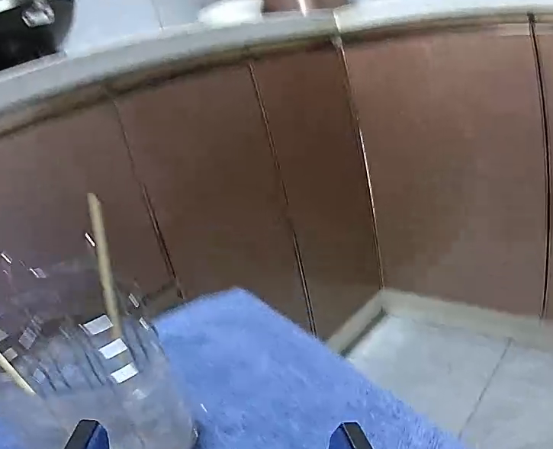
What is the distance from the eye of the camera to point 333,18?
100.3cm

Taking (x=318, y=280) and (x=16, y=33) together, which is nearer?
(x=16, y=33)

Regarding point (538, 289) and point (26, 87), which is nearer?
point (26, 87)

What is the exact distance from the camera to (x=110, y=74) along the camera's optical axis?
2.029 feet

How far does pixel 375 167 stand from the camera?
44.07 inches

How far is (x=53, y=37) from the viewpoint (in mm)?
784

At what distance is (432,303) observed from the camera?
1.161 m

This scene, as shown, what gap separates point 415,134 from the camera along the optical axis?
3.336 feet

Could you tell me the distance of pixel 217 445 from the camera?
0.322m

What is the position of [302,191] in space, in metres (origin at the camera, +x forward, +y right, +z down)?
(0.963, 0.053, -0.068)

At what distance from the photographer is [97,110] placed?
613mm

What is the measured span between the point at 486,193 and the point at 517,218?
0.286 ft

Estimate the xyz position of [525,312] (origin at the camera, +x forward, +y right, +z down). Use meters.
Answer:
(0.982, 0.590, 0.180)

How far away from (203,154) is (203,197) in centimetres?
7.2

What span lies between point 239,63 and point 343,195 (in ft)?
1.331

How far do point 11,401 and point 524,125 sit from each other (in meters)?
0.947

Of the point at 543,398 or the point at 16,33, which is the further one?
the point at 543,398

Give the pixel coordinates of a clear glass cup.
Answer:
(94,393)
